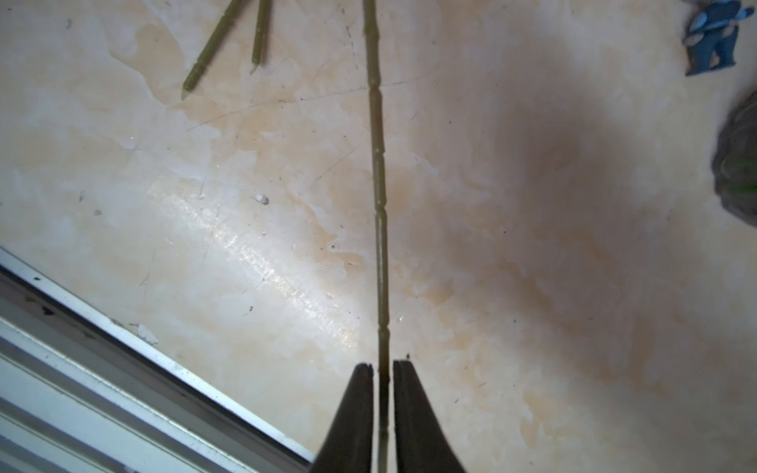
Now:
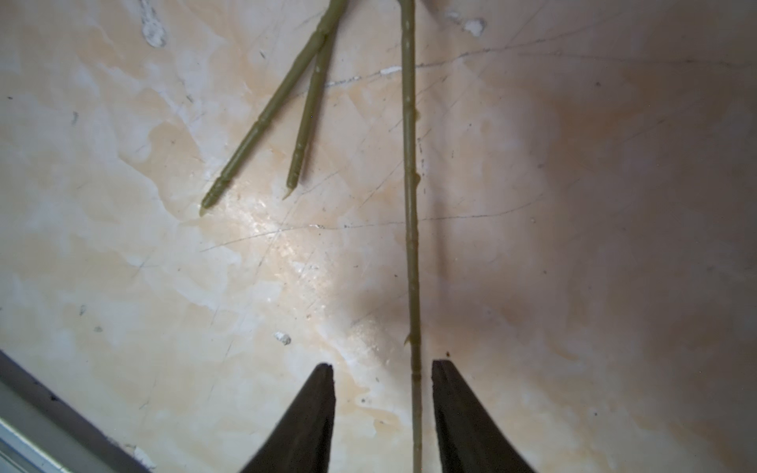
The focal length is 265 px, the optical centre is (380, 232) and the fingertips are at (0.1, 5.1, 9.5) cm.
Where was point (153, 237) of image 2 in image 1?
[144, 122]
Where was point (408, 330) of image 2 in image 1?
[362, 179]
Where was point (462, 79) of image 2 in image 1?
out of view
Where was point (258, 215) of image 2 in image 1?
[231, 96]
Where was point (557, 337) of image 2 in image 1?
[467, 173]
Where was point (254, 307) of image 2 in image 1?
[236, 175]
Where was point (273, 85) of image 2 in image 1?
out of view
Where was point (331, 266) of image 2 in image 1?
[294, 133]
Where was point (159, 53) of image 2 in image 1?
out of view
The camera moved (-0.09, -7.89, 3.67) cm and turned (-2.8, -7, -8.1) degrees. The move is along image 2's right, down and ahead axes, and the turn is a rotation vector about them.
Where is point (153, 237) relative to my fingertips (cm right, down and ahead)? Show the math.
Same point in image 1: (144, 122)
Lens distortion: small
With the camera's turn undone = (144, 122) rotated by (2.8, 7, 8.1) degrees = (209, 89)
Shift in y = 89 - 237 = -148 px
Pixels from centre = 89 - 232 = -143 px
Depth = (focal length · move down - pixels from centre · move ahead) / shift = (265 · (-7.89) - (-143) · 3.67) / (-148) = (-2090.85 - (-524.81)) / (-148) = -1566.04 / (-148) = 10.6 cm
Right of the camera = (x - centre x) · depth / focal length = (153 - 380) · 10.6 / 265 = -9.1 cm
Down from the camera = (y - centre y) · depth / focal length = (237 - 232) · 10.6 / 265 = 0.2 cm
From the fingertips = (right, down, depth) - fingertips = (-9.1, 0.2, 10.6) - (0.1, 5.1, 9.5) = (-9.2, -4.9, 1.1) cm
Between the fingers? no
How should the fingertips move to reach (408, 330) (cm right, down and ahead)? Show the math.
Same point in image 1: (362, 179)
Lens distortion: small
With the camera's turn undone = (362, 179) rotated by (2.8, 7, 8.1) degrees = (403, 166)
Shift in y = 166 - 330 = -164 px
Pixels from centre = 166 - 232 = -66 px
Depth = (focal length · move down - pixels from centre · move ahead) / shift = (265 · (-7.89) - (-66) · 3.67) / (-164) = (-2090.85 - (-242.22)) / (-164) = -1848.63 / (-164) = 11.3 cm
Right of the camera ≈ 1.2 cm
Down from the camera ≈ 3.9 cm
From the fingertips = (right, down, depth) - fingertips = (1.2, 3.9, 11.3) - (0.1, 5.1, 9.5) = (1.1, -1.2, 1.8) cm
Between the fingers? no
